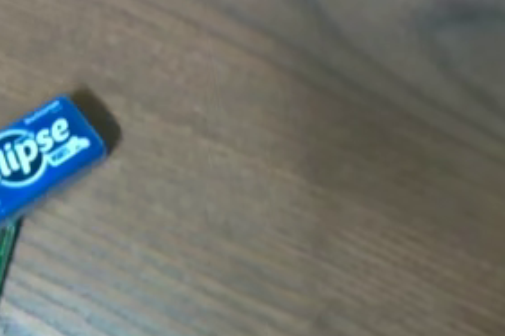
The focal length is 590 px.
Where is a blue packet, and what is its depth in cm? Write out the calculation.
Position in the image: (49, 144)
Endpoints: (0, 129), (43, 196)
Size in the image = sqrt((43 - 0)^2 + (196 - 129)^2) = 80 px
Actual size: about 4.1 cm
Depth = focal length * actual size / size in the image = 590 * 4.1 / 80 = 30.2 cm
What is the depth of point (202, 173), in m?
0.324
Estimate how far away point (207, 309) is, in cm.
31.3
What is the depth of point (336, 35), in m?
0.336
